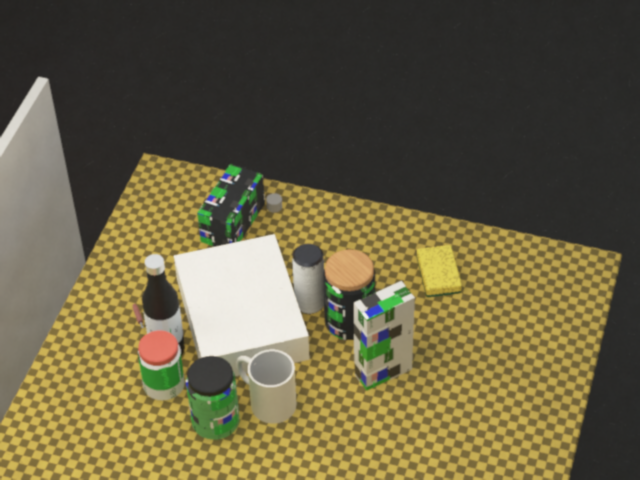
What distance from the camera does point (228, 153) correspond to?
4070 millimetres

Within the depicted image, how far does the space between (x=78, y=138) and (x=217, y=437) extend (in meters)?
1.737

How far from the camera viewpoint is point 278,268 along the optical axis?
8.908ft

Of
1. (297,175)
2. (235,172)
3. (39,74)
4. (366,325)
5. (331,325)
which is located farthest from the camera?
(39,74)

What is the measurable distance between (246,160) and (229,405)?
1617 millimetres

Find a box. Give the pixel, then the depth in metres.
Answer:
(241,301), 2.668 metres

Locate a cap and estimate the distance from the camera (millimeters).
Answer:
(274, 202), 2881 millimeters

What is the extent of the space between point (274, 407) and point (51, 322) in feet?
2.750

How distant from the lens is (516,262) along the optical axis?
280.2 cm

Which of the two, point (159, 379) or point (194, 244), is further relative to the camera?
point (194, 244)

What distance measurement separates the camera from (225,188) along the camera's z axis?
2.825 meters

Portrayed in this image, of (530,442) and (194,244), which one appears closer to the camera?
(530,442)

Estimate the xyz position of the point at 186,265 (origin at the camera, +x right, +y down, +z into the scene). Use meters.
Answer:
(-0.233, 0.044, 2.724)

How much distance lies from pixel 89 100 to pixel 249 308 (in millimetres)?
1707

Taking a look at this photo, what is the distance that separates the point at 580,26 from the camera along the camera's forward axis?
4372 mm

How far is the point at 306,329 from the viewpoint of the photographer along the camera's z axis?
106.74 inches

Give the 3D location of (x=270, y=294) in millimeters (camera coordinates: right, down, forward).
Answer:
(-85, 93, 2677)

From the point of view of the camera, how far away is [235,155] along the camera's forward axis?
406.4cm

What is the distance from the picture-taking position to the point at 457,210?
3.921 metres
